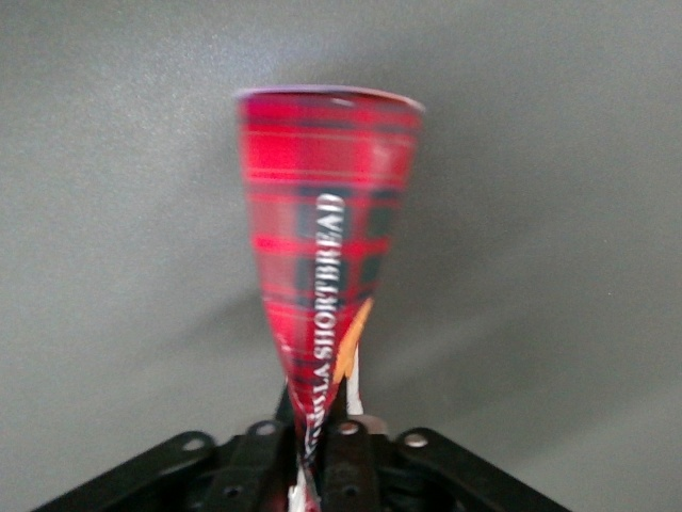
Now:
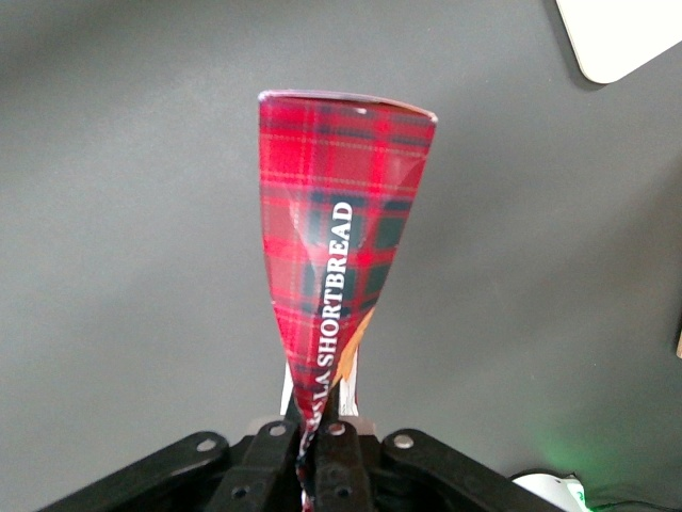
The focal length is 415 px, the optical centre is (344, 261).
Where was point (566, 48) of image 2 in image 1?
out of view
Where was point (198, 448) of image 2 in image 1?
on the gripper
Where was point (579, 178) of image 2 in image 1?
out of view
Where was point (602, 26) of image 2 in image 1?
out of view
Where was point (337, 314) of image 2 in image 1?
moved
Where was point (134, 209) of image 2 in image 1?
[6, 369]
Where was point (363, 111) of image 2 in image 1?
moved
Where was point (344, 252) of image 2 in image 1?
moved
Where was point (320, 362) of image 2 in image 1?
moved
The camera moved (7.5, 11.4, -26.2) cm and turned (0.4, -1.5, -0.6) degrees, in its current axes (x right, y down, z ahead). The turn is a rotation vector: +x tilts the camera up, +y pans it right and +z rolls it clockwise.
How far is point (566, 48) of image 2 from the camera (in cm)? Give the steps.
In image 1: out of view, so can't triangulate
Depth by eye ≈ 46.2 cm
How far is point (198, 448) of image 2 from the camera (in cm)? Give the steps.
In image 1: it moves with the camera, so can't triangulate
Depth by eye ≈ 10.5 cm
